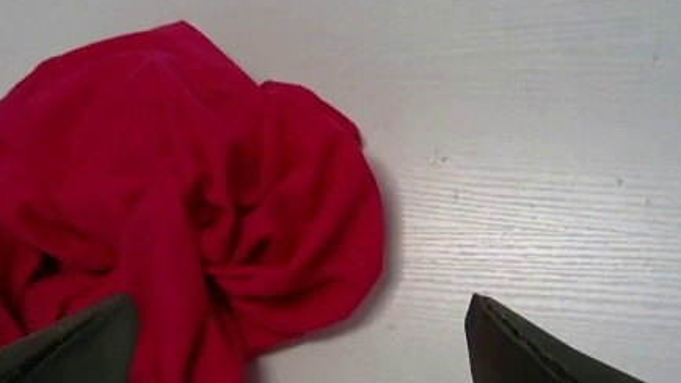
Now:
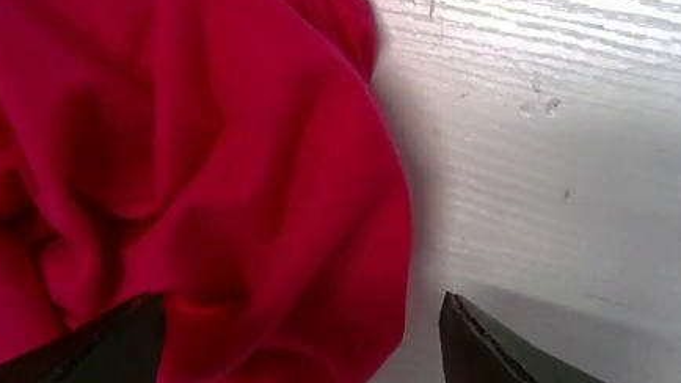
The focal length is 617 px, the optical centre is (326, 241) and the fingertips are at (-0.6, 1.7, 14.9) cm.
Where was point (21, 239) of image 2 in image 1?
[195, 217]
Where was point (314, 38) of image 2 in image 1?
[334, 125]
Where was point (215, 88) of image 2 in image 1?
[289, 147]
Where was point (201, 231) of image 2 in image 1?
[282, 205]
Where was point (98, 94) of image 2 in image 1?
[241, 146]
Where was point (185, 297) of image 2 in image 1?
[272, 242]
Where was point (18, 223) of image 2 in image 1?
[194, 209]
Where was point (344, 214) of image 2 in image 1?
[348, 197]
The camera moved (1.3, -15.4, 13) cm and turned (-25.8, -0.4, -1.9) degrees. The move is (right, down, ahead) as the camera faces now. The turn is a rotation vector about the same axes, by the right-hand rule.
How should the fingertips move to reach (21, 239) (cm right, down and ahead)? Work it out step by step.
In image 1: (195, 217)
Lens distortion: small
Corrected for the turn = (195, 217) rotated by (25.8, 0.4, 1.9) degrees = (188, -92)
Parallax in y = -92 - 239 = -331 px
Pixels from centre = -92 - 241 = -333 px
Depth = (focal length × move down - pixels from centre × move ahead) / parallax = (617 × (-15.4) - (-333) × 13) / (-331) = (-9501.8 - (-4329)) / (-331) = -5172.8 / (-331) = 15.6 cm
Right of the camera = (x - centre x) × depth / focal length = (21 - 326) × 15.6 / 617 = -7.7 cm
Down from the camera = (y - centre y) × depth / focal length = (239 - 241) × 15.6 / 617 = -0.1 cm
Offset = (right, down, depth) - fingertips = (-7.7, -0.1, 15.6) - (-0.6, 1.7, 14.9) = (-7.1, -1.8, 0.7) cm
Between the fingers? no
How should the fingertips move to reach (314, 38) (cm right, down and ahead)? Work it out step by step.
In image 1: (334, 125)
Lens distortion: small
Corrected for the turn = (334, 125) rotated by (25.8, 0.4, 1.9) degrees = (351, -214)
Parallax in y = -214 - 38 = -252 px
Pixels from centre = -214 - 241 = -455 px
Depth = (focal length × move down - pixels from centre × move ahead) / parallax = (617 × (-15.4) - (-455) × 13) / (-252) = (-9501.8 - (-5915)) / (-252) = -3586.8 / (-252) = 14.2 cm
Right of the camera = (x - centre x) × depth / focal length = (314 - 326) × 14.2 / 617 = -0.3 cm
Down from the camera = (y - centre y) × depth / focal length = (38 - 241) × 14.2 / 617 = -4.7 cm
Offset = (right, down, depth) - fingertips = (-0.3, -4.7, 14.2) - (-0.6, 1.7, 14.9) = (0.3, -6.4, -0.7) cm
Between the fingers? no
